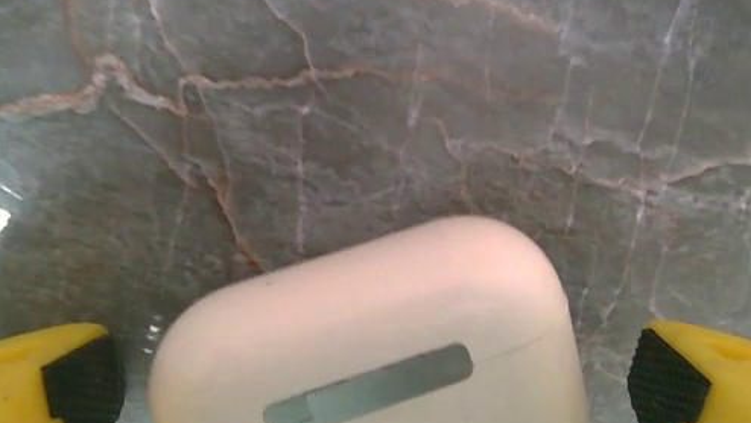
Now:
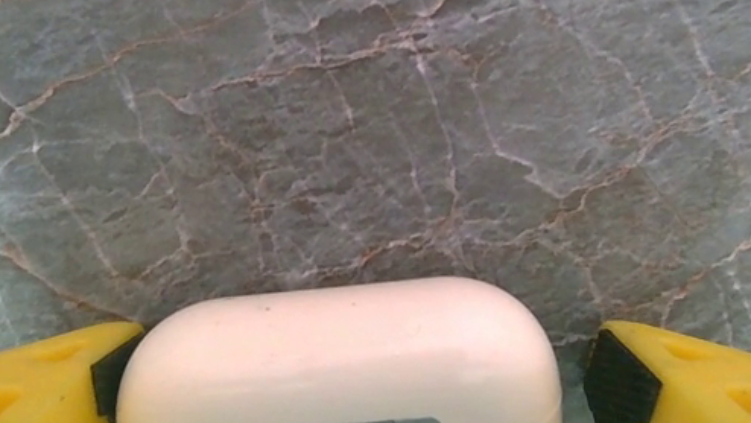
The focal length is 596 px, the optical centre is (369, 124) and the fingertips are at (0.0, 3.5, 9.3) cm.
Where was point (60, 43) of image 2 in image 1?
[386, 39]
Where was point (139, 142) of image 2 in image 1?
[396, 154]
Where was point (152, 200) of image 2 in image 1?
[375, 207]
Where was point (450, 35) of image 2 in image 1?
[672, 204]
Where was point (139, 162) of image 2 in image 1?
[385, 170]
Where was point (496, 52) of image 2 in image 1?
[693, 233]
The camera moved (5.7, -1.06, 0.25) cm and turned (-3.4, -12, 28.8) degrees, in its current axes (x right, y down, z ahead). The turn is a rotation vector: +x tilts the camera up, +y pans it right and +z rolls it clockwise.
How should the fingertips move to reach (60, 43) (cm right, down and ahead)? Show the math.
Match in image 1: (386, 39)
Lens distortion: small
With the camera's turn undone = (386, 39) rotated by (3.4, 12, -28.8) degrees = (455, -27)
Disparity in x = 455 - 60 = 395 px
Pixels from centre = 455 - 369 = 86 px
Depth = (focal length * move right - pixels from centre * move ahead) / disparity = (596 * 5.7 - 86 * 0.25) / 395 = (3397.2 - 21.5) / 395 = 3375.7 / 395 = 8.5 cm
Right of the camera = (x - centre x) * depth / focal length = (60 - 369) * 8.5 / 596 = -4.4 cm
Down from the camera = (y - centre y) * depth / focal length = (43 - 124) * 8.5 / 596 = -1.2 cm
From the fingertips = (right, down, depth) - fingertips = (-4.4, -1.2, 8.5) - (0.0, 3.5, 9.3) = (-4.4, -4.7, -0.8) cm
Would closing now pinch that exact spot? no
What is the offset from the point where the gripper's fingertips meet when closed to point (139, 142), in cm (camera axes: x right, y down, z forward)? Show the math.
Match in image 1: (396, 154)
Lens distortion: small
With the camera's turn undone = (396, 154) rotated by (3.4, 12, -28.8) degrees = (522, 72)
Disparity in x = 522 - 139 = 383 px
Pixels from centre = 522 - 369 = 153 px
Depth = (focal length * move right - pixels from centre * move ahead) / disparity = (596 * 5.7 - 153 * 0.25) / 383 = (3397.2 - 38.25) / 383 = 3358.95 / 383 = 8.8 cm
Right of the camera = (x - centre x) * depth / focal length = (139 - 369) * 8.8 / 596 = -3.4 cm
Down from the camera = (y - centre y) * depth / focal length = (142 - 124) * 8.8 / 596 = 0.3 cm
From the fingertips = (right, down, depth) - fingertips = (-3.4, 0.3, 8.8) - (0.0, 3.5, 9.3) = (-3.4, -3.2, -0.5) cm
Would closing now pinch that exact spot? no
